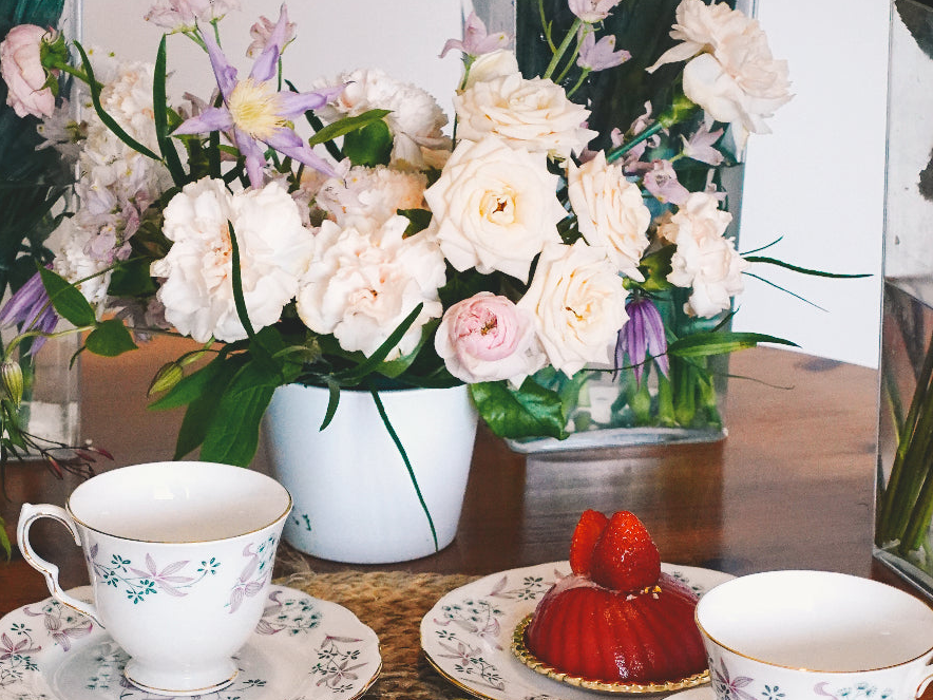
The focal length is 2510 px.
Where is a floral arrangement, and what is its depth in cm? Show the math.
Position in the image: (403, 207)
Edge pixels: (10, 304), (785, 99)
Size in pixels = √((785 − 10)² + (304 − 99)²) = 802 px
Physical size ≈ 36.2 cm
Distance from the camera = focal length × physical size / size in pixels = 2510 × 36.2 / 802 = 113.3 cm
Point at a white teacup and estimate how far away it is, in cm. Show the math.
Position in the image: (172, 564)
Edge pixels: (103, 473), (235, 675)
Size in pixels = √((235 − 103)² + (675 − 473)²) = 241 px
Physical size ≈ 9.7 cm
Distance from the camera = focal length × physical size / size in pixels = 2510 × 9.7 / 241 = 101.0 cm
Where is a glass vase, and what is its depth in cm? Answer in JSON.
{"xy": [610, 112], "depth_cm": 126.7}
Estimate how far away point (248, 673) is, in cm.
104.3
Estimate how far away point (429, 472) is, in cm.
118.3
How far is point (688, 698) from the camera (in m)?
0.988
